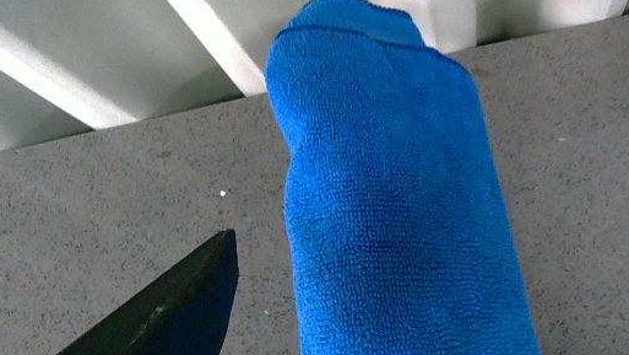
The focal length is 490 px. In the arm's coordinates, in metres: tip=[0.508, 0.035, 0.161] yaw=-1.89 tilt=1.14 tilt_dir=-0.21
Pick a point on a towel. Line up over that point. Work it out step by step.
Towel: at (417, 337)
Where the gripper would land: (455, 343)
Offset right in the picture ≈ -0.012 m
Offset up in the picture ≈ 0.001 m
Picture right, in the arm's axes = (cos(yaw), sin(yaw)) = (cos(-1.89), sin(-1.89)) = (-0.314, -0.949)
Picture up, in the arm's axes = (-sin(yaw), cos(yaw)) = (0.949, -0.314)
Move = offset right · picture right + offset up · picture up = -0.012 · (-0.314, -0.949) + 0.001 · (0.949, -0.314) = (0.005, 0.011) m
Goal = tip + move = (0.508, 0.035) + (0.005, 0.011) = (0.513, 0.046) m
Length of the move = √(0.005² + 0.011²) = 0.012 m
Lined up before the move (within 0.02 m)? 0.012 < 0.02, so yes
